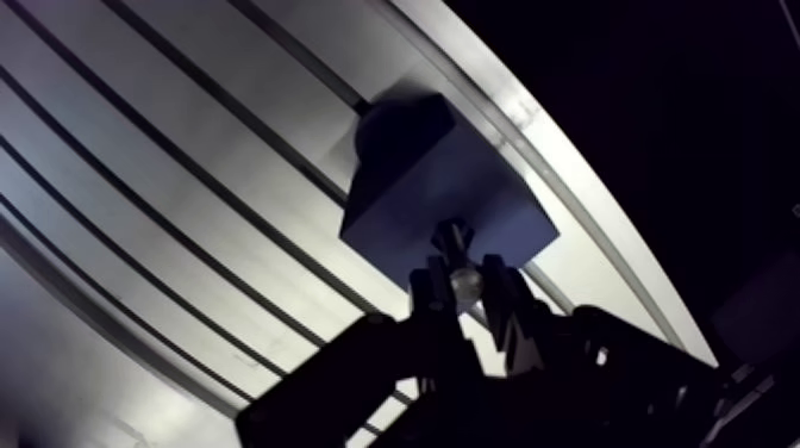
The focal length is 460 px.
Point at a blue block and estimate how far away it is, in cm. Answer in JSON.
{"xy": [417, 179], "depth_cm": 19.4}
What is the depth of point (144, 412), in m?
0.371
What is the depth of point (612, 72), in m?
0.897
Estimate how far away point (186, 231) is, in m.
0.291
